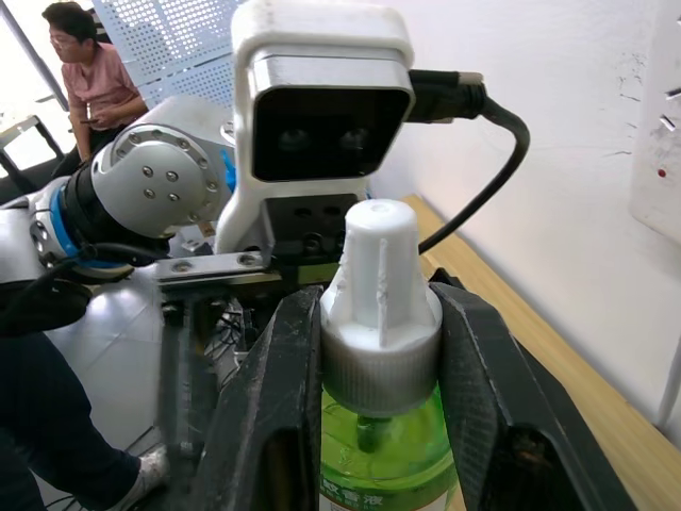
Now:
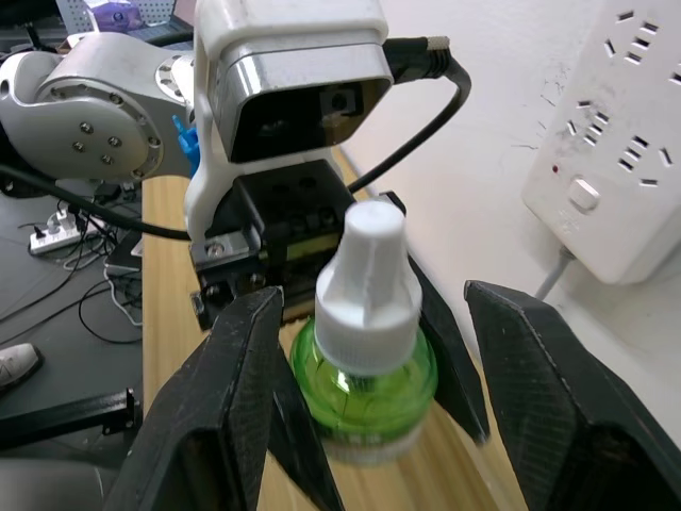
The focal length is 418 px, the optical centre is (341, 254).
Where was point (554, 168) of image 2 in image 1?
[661, 173]
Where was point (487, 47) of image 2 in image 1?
[543, 63]
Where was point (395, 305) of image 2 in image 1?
moved
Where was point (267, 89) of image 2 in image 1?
moved
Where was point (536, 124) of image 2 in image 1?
[624, 126]
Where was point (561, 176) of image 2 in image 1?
[672, 180]
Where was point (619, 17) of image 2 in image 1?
out of view
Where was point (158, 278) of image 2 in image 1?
hidden
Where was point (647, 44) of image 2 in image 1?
out of view
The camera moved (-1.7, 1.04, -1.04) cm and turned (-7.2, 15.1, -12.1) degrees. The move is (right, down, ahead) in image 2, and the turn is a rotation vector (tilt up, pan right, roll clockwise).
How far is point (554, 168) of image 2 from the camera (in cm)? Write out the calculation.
Match in image 1: (661, 173)
Lens distortion: small
Corrected for the turn = (661, 173) rotated by (7.2, -15.1, 12.1) degrees = (531, 184)
Shift in x = 531 − 554 = -23 px
Pixels from centre = 531 − 341 = 190 px
Depth = (focal length × move right − pixels from centre × move ahead) ÷ shift = (418 × (-1.7) − 190 × (-1.04)) ÷ (-23) = (-710.6 − (-197.6)) ÷ (-23) = -513 ÷ (-23) = 22.3 cm
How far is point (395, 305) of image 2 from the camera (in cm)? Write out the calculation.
Match in image 1: it moved, so can't triangulate
Depth ≈ 9.9 cm
